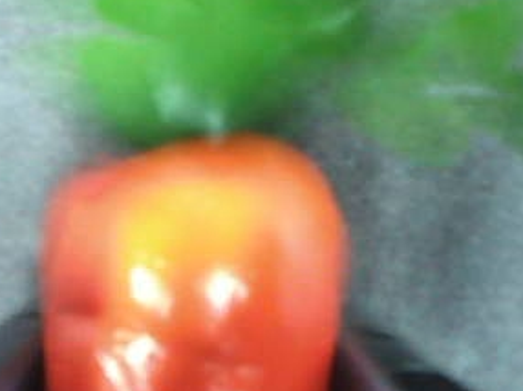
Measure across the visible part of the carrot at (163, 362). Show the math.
True size: about 3.6 cm
Endpoints: (46, 362), (331, 362)
Apparent size = 331 - 46 = 285 px
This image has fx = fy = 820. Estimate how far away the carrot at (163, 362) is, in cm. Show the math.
Distance = focal length * true size / apparent size = 820 * 3.6 / 285 = 10.4 cm
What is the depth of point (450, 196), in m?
0.138
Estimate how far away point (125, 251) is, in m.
0.098
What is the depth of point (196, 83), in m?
0.123
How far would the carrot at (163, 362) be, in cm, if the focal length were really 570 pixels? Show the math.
Distance = focal length * true size / apparent size = 570 * 3.6 / 285 = 7.2 cm
